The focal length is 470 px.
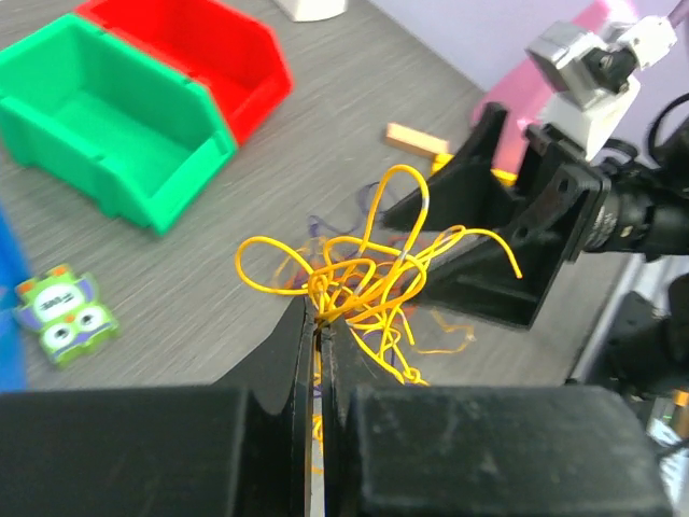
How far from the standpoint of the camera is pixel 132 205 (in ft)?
1.213

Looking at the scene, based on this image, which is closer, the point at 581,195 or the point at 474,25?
the point at 581,195

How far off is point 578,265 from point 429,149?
0.225 metres

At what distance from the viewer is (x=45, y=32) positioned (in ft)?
1.251

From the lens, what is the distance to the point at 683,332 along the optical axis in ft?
1.300

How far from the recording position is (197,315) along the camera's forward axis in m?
0.384

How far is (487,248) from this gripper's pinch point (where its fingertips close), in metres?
0.152

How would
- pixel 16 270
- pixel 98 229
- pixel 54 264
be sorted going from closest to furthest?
pixel 16 270 < pixel 54 264 < pixel 98 229

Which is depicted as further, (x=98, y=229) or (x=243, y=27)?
(x=243, y=27)

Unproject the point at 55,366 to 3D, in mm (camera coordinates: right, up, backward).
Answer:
(-211, -79, -329)

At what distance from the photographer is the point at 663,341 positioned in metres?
0.433

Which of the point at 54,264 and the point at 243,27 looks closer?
the point at 54,264

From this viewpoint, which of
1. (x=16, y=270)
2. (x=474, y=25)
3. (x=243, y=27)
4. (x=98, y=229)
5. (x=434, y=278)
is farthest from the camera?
(x=474, y=25)

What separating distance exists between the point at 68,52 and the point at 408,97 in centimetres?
39.6

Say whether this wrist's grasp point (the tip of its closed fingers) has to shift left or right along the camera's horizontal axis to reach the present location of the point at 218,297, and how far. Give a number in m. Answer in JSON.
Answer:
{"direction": "left", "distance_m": 0.100}

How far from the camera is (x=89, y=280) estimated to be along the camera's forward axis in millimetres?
351

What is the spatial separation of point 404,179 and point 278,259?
190 mm

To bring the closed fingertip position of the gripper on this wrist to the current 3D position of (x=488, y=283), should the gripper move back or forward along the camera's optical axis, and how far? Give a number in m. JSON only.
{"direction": "forward", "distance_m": 0.135}

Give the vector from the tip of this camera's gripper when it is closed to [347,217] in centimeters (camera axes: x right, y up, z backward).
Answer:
(1.1, 6.2, -33.5)

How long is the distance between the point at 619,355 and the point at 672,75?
0.366 meters

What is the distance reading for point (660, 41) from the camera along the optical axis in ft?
0.810

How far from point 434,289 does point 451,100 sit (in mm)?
440

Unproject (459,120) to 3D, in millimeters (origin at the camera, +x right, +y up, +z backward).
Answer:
(153, 186, -630)

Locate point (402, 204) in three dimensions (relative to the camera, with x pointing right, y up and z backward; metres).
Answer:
(0.044, 0.042, -0.359)

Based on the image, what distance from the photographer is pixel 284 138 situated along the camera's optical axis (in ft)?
1.685

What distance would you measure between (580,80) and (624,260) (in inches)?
15.96

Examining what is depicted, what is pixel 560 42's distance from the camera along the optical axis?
10.38 inches
